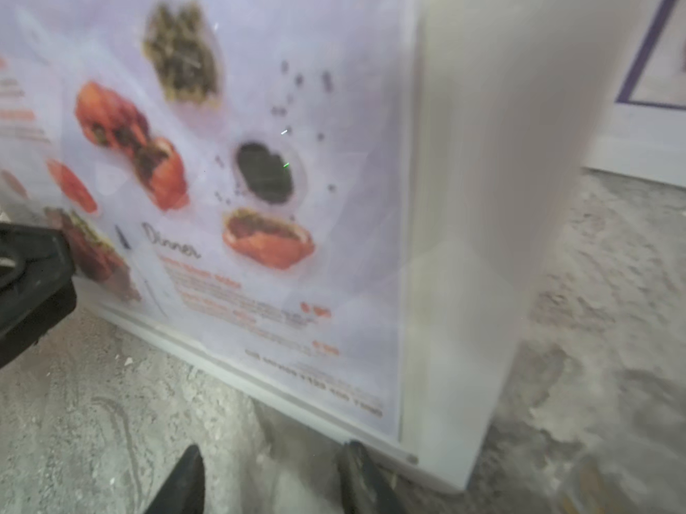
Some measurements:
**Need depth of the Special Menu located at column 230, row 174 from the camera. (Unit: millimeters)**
About 67 mm

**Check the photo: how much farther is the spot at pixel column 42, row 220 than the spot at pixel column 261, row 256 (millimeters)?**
About 39 mm

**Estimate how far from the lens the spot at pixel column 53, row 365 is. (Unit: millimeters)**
About 139 mm

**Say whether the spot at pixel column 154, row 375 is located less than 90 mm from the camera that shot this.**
No

